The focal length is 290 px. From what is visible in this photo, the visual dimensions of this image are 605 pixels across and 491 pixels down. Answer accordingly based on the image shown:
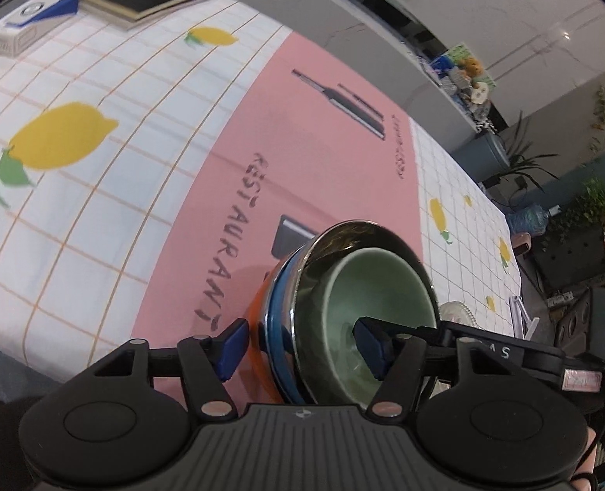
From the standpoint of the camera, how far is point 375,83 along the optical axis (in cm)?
137.6

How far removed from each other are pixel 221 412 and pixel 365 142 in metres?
0.396

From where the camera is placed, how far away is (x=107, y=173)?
0.602 feet

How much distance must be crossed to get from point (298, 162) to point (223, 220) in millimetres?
114

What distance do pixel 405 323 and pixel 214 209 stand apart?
6.59 inches

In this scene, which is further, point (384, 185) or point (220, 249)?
point (384, 185)

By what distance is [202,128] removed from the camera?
247mm

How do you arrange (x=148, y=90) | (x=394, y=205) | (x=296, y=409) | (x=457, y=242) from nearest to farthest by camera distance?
(x=296, y=409) < (x=148, y=90) < (x=394, y=205) < (x=457, y=242)

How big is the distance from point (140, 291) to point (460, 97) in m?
1.883

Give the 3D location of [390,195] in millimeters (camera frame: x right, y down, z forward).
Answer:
(118, -68, 378)

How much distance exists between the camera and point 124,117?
204 mm

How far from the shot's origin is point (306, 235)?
10.68 inches

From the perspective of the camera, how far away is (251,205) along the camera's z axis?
249 mm

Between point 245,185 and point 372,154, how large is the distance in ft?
0.709

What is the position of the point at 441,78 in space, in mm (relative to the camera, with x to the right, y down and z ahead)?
(836, -1017, 1397)

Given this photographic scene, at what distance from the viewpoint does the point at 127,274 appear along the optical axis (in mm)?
172

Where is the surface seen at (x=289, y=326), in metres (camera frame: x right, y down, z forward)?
(-0.005, 0.033, 0.117)

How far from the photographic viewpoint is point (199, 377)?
0.072 meters

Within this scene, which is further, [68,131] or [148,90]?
[148,90]

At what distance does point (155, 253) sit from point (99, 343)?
7.6 cm

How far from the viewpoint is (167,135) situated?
223 mm

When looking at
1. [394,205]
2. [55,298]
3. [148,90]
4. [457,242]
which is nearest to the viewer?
[55,298]
